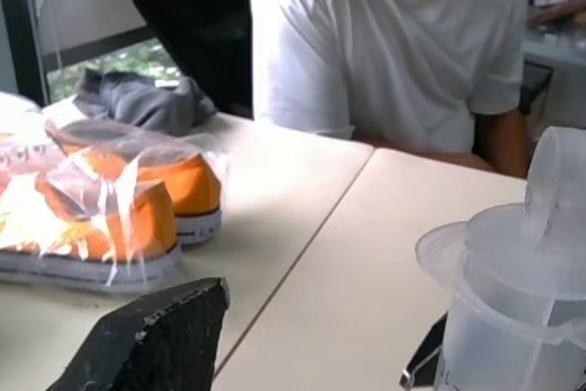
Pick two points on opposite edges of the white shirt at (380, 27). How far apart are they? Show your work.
True size ≈ 39.5 cm
Edges: (252, 5), (520, 52)
Size in the image = √((520 − 252)² + (52 − 5)²) = 272 px
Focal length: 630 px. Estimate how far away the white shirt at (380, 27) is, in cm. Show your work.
Depth = focal length × true size / size in the image = 630 × 39.5 / 272 = 91.5 cm
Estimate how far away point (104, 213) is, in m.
0.464
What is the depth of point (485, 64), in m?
0.929
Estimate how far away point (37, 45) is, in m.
1.026
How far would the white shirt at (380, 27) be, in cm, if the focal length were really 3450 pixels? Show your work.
Depth = focal length × true size / size in the image = 3450 × 39.5 / 272 = 501.0 cm
